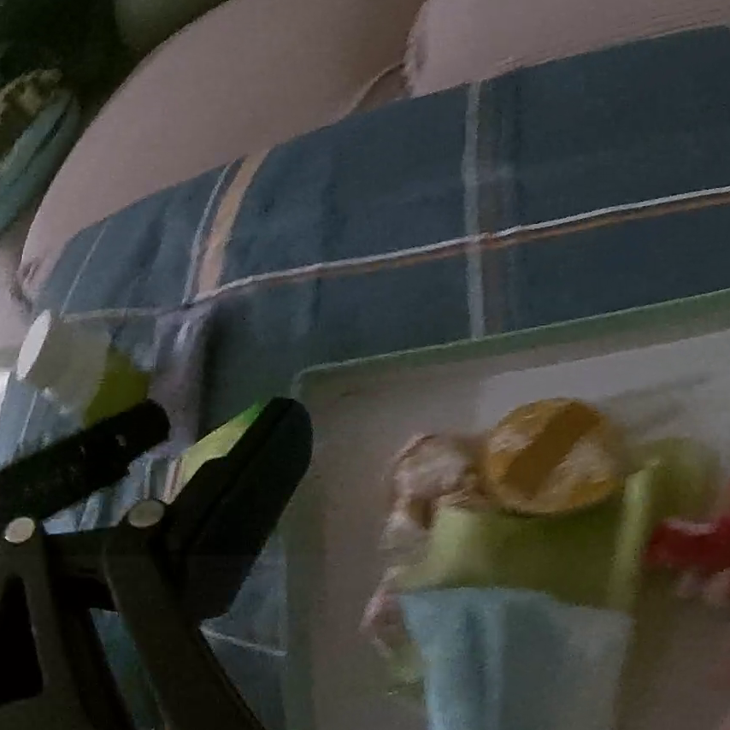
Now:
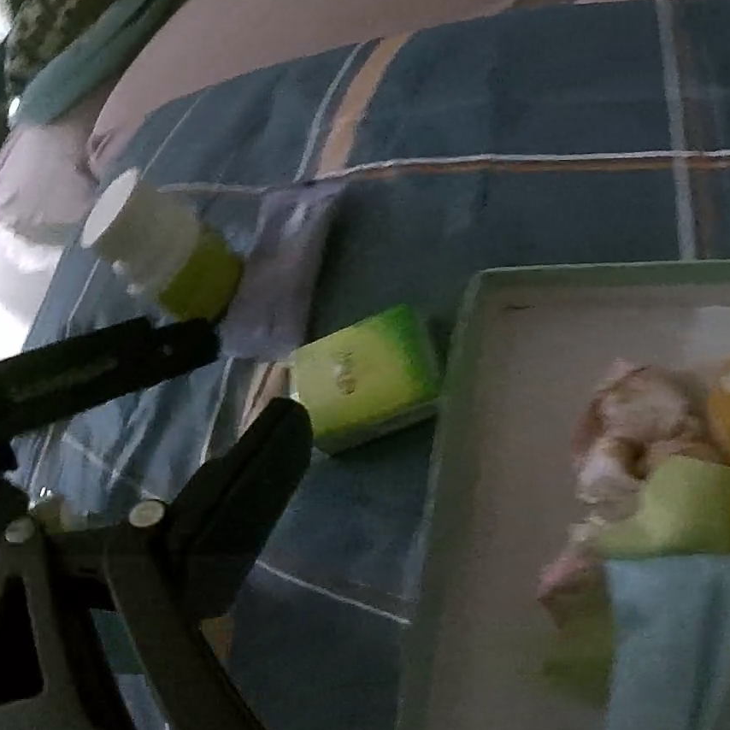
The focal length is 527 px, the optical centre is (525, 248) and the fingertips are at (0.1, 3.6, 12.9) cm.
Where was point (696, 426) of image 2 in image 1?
[472, 482]
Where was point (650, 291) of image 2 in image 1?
[444, 368]
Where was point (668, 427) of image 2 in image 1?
[448, 484]
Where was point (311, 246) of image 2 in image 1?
[193, 361]
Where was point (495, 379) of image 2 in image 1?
[332, 457]
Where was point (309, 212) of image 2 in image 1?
[189, 330]
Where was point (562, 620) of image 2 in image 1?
[390, 646]
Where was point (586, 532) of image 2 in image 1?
[394, 573]
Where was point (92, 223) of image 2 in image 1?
[23, 357]
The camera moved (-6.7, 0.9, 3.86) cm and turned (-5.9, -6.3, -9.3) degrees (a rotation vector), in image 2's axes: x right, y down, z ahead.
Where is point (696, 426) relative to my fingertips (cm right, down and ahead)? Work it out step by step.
In image 1: (472, 482)
Lens distortion: too large to triangulate
Estimated depth ≈ 15.8 cm
Right of the camera ≈ 5.6 cm
Down from the camera ≈ 5.8 cm
Offset = (right, down, depth) − fingertips = (5.6, 5.8, 15.8) − (0.1, 3.6, 12.9) = (5.5, 2.2, 2.9) cm
Between the fingers? no
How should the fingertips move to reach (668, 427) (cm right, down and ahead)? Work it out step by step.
In image 1: (448, 484)
Lens distortion: too large to triangulate
Estimated depth ≈ 15.9 cm
Right of the camera ≈ 4.6 cm
Down from the camera ≈ 5.8 cm
Offset = (right, down, depth) − fingertips = (4.6, 5.8, 15.9) − (0.1, 3.6, 12.9) = (4.5, 2.2, 3.0) cm
Between the fingers? no
